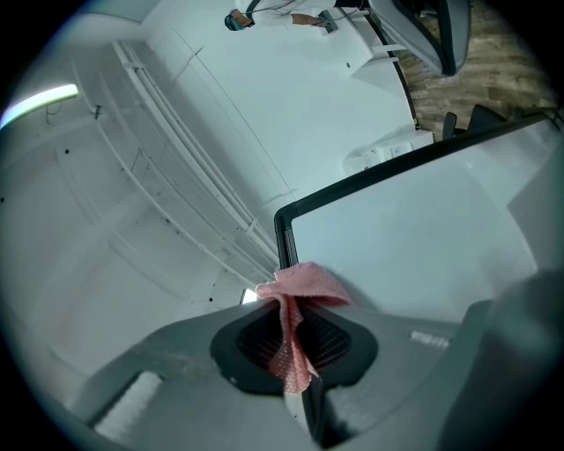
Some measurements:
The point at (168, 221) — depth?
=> 1491 millimeters
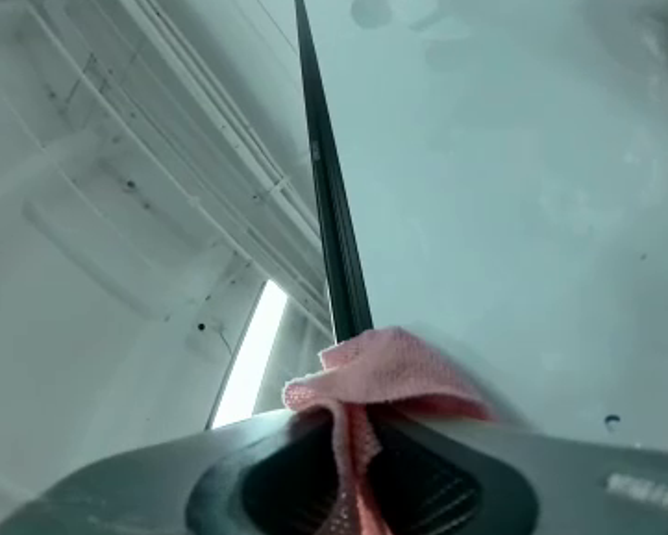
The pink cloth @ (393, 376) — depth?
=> 103 millimeters
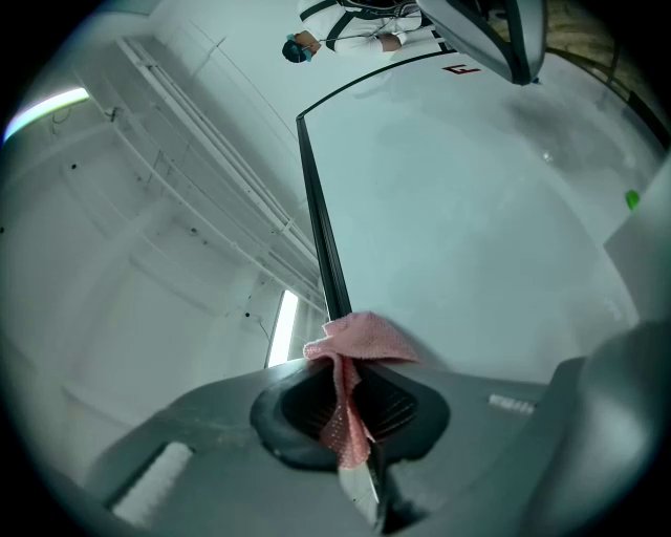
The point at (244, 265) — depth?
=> 2061 millimeters
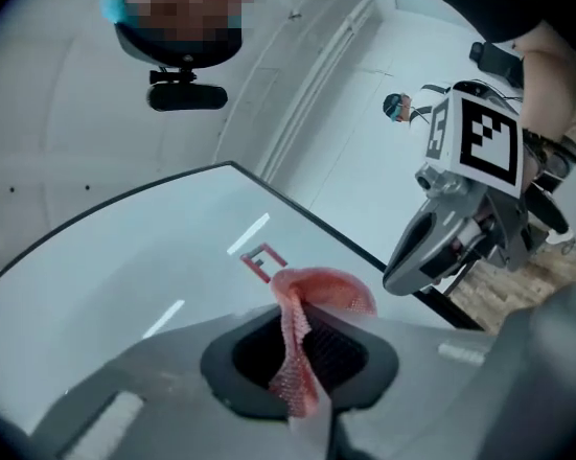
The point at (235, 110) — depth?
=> 1776 millimeters
